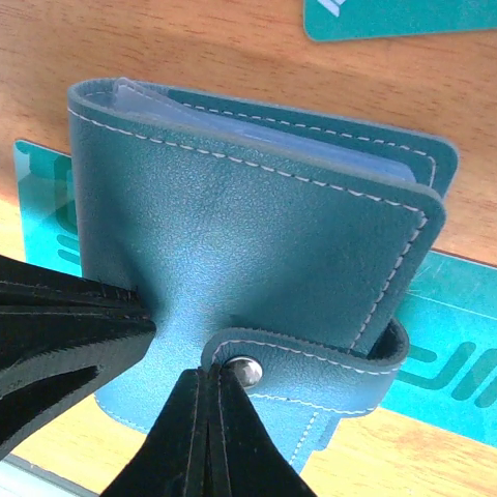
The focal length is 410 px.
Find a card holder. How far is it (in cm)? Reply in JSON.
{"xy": [271, 230], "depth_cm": 7.5}
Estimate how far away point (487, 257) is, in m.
0.085
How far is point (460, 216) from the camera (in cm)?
8.2
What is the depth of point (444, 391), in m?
0.106
